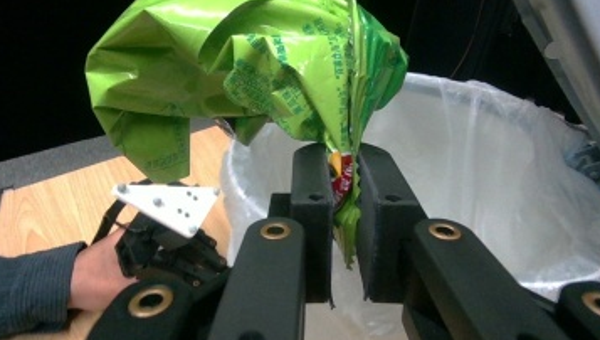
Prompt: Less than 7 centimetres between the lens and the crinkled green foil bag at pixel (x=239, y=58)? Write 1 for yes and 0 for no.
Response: 0

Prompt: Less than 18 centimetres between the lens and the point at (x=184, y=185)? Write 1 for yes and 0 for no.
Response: 0

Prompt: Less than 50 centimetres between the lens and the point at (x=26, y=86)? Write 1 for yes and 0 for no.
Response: 0

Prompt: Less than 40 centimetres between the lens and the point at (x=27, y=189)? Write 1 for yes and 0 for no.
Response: 0

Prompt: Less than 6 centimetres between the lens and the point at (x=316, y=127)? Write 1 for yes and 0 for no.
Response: 0

